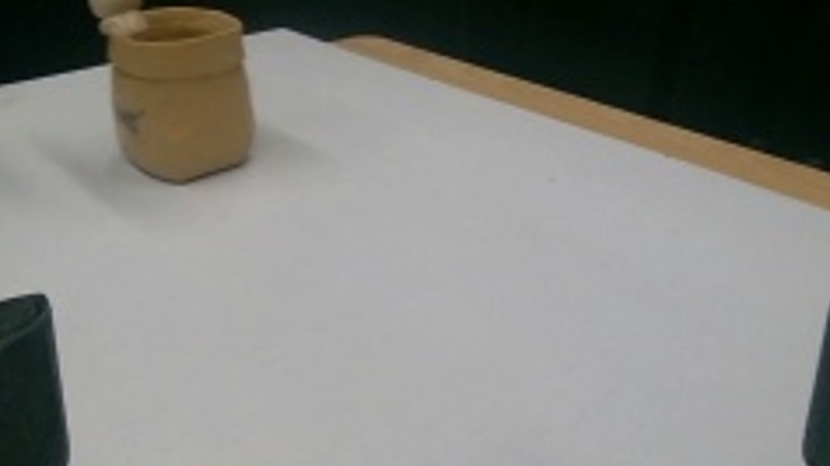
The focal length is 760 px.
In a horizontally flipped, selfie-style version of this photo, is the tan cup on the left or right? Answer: right
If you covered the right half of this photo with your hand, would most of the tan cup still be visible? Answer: yes
